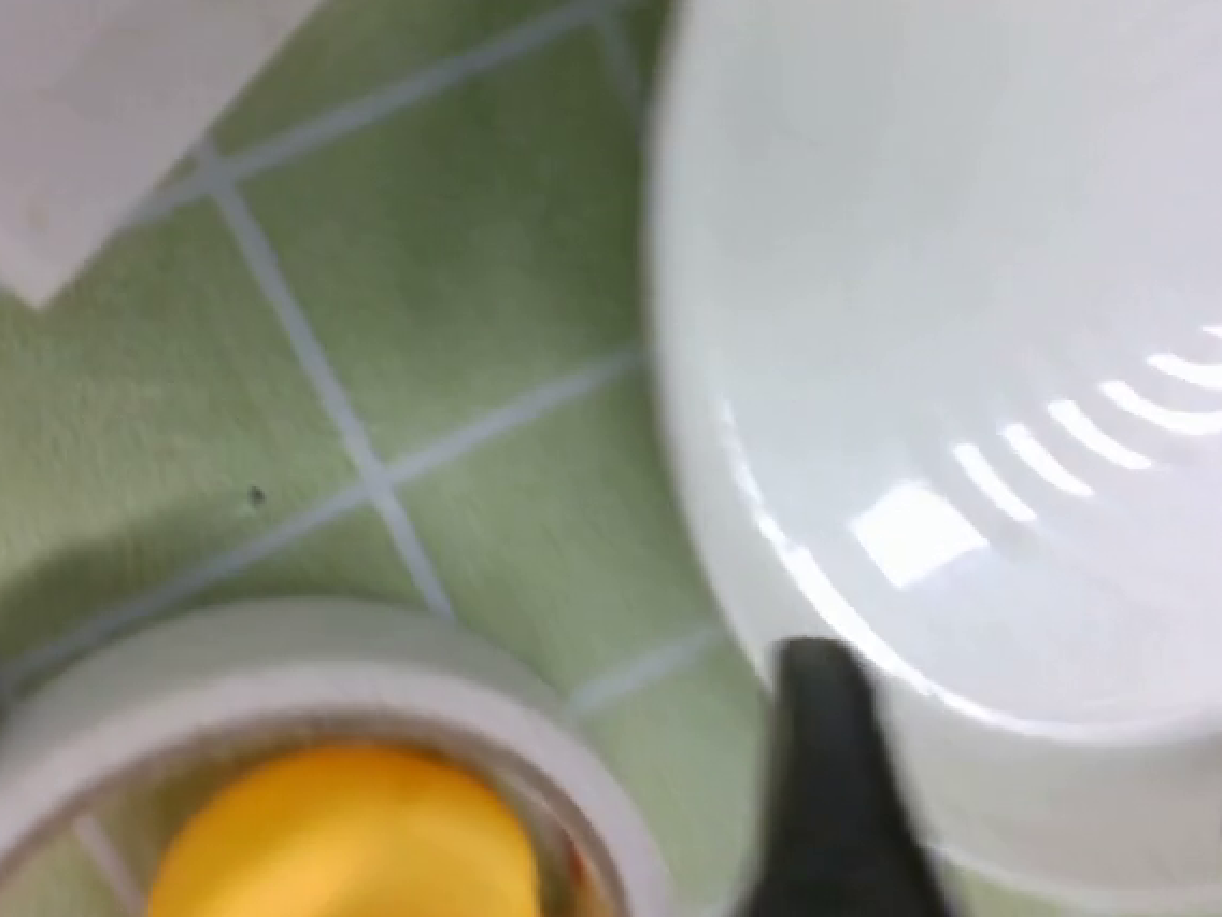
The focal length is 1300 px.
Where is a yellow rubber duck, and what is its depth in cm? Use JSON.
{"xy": [338, 829], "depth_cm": 14.6}
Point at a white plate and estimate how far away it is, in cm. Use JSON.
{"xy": [956, 179], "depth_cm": 16.3}
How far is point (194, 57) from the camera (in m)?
0.125
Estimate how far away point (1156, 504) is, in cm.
18.3
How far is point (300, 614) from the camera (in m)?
0.150
